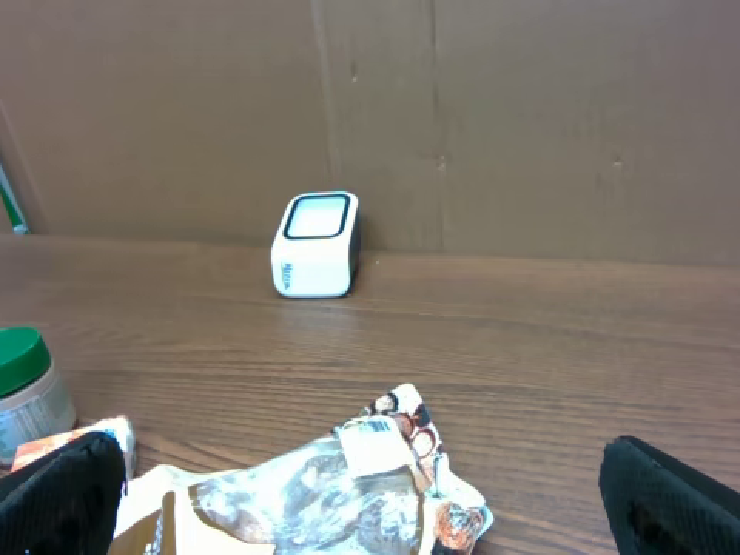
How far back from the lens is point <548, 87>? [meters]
It's roughly 0.526 m from the lens.
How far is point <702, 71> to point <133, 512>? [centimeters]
It comes to 59.4 cm.
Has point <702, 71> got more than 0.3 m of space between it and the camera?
Yes.
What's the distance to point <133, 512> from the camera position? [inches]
That's 11.7 in.
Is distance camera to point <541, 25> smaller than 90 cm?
Yes.
